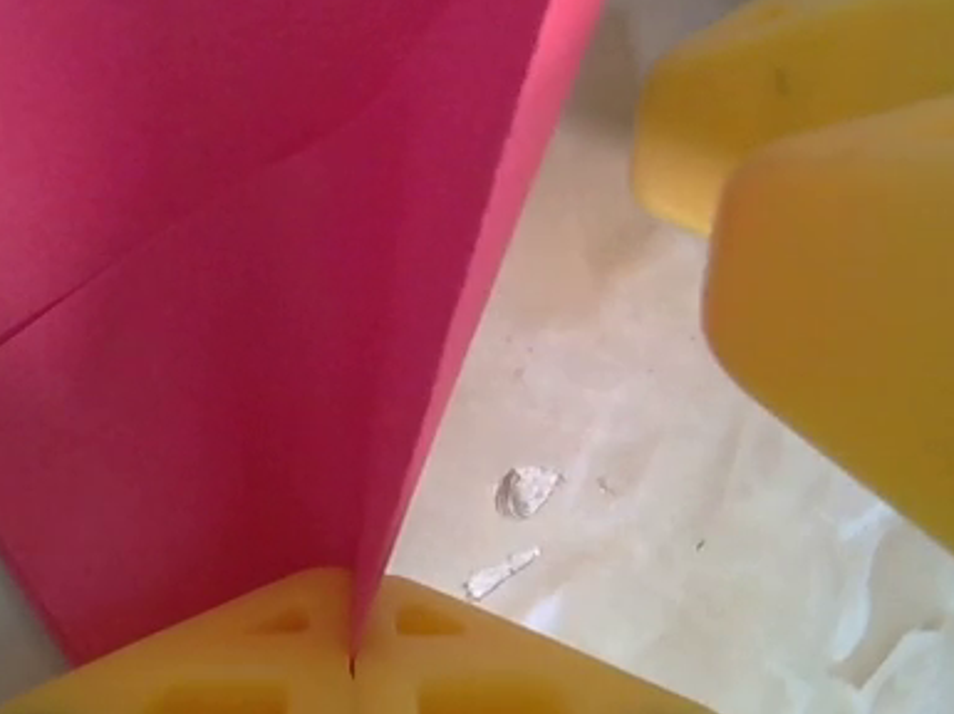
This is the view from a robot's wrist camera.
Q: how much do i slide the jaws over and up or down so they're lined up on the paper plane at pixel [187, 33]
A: The offset is 0.6 inches to the left and 2.1 inches up.
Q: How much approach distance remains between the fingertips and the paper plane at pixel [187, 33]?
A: Still 0.6 inches.
